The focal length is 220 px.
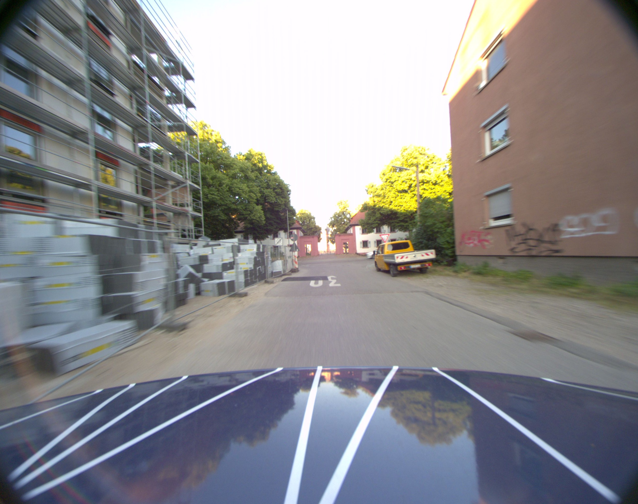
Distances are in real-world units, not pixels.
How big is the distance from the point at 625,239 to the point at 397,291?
5.54m

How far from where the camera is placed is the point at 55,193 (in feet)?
27.8

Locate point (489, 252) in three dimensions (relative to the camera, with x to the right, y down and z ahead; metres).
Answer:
(6.78, -0.07, 8.95)

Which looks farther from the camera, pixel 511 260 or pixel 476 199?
pixel 476 199

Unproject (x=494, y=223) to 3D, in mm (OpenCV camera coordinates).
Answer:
(6869, -1213, 8840)

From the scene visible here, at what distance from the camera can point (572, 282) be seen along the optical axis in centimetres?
604

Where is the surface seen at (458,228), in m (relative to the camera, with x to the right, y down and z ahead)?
(6.72, -1.26, 10.90)

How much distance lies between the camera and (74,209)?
8746 mm

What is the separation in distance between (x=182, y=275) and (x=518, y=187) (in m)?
12.4

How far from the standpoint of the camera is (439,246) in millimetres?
12330

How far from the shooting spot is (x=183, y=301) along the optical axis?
7.00m

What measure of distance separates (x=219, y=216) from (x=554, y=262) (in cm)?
2662

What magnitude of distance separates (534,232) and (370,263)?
61.8ft

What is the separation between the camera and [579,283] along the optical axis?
589cm

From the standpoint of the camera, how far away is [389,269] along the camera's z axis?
12703 mm

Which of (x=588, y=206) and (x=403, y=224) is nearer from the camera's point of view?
(x=588, y=206)

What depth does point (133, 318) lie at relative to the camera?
4504 mm

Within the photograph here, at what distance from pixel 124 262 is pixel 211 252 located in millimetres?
6547

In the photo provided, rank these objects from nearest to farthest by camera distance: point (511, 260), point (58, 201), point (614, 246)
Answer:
point (614, 246) < point (511, 260) < point (58, 201)

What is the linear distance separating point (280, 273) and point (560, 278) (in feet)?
39.1

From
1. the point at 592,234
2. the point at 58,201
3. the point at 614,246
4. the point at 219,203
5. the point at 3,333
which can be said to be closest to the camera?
the point at 3,333

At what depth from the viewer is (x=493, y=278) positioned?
863cm

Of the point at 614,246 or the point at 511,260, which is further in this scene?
the point at 511,260
